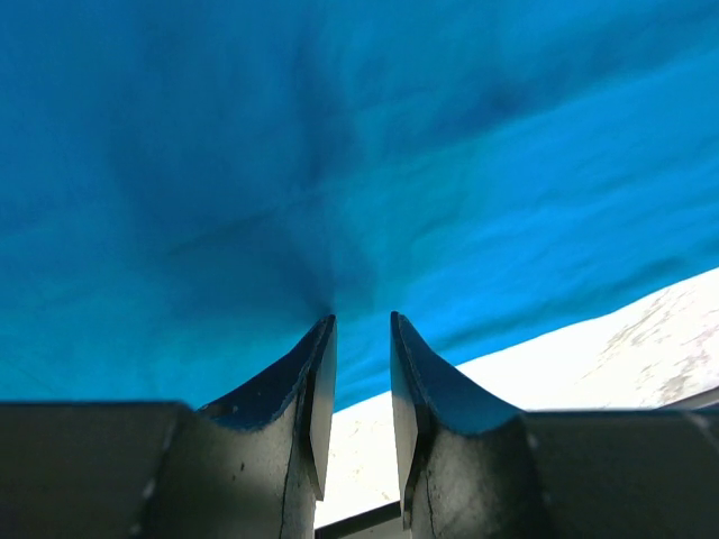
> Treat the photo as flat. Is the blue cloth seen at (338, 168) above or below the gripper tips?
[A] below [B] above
B
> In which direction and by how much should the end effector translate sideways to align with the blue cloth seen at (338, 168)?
6 millimetres to the left
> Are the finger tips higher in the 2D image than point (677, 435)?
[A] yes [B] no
A
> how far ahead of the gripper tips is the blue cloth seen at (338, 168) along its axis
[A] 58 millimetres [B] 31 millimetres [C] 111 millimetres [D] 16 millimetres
D
